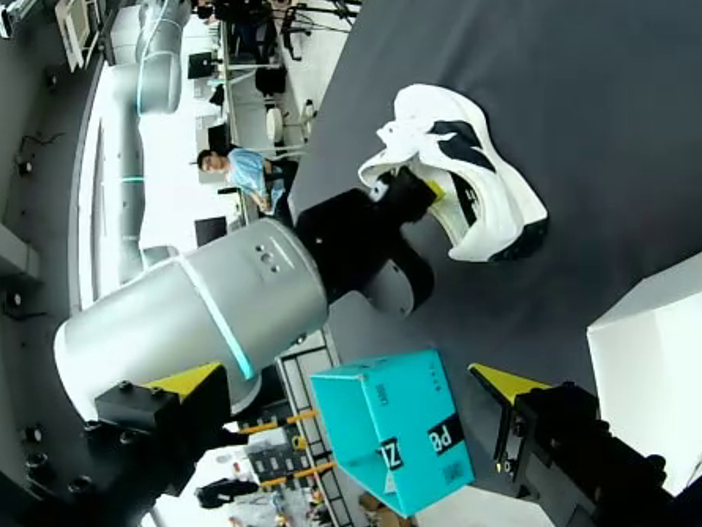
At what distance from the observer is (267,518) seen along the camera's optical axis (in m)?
2.636

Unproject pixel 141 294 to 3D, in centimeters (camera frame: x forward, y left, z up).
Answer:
(17.4, 12.8, -2.0)

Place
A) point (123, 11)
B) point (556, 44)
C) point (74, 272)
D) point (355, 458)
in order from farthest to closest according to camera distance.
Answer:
point (123, 11) → point (74, 272) → point (355, 458) → point (556, 44)

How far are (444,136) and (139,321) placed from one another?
36.0cm

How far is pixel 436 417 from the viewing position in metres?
0.531

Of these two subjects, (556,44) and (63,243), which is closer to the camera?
(556,44)

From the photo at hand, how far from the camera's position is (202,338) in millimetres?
178

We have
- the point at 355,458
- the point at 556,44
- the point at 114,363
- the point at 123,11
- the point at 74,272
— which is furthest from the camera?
the point at 123,11

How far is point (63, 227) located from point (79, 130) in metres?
1.247

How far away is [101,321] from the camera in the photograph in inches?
6.18

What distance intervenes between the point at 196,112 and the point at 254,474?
13.791ft

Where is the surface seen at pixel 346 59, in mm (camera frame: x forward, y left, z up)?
(660, 10, 466)

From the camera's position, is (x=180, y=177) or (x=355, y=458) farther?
(x=180, y=177)

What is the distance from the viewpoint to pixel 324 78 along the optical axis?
2578 mm

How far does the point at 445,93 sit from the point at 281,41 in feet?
13.269

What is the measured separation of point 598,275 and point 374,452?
0.800m

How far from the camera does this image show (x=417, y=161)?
37.4cm

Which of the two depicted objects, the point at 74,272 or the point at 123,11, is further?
the point at 123,11

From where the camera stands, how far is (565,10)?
8.54 inches

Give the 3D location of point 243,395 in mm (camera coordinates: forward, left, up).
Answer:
(215, 75, -94)

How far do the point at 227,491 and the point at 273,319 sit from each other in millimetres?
2693

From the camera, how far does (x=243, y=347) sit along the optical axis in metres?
0.192

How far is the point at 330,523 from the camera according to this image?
244.9 centimetres
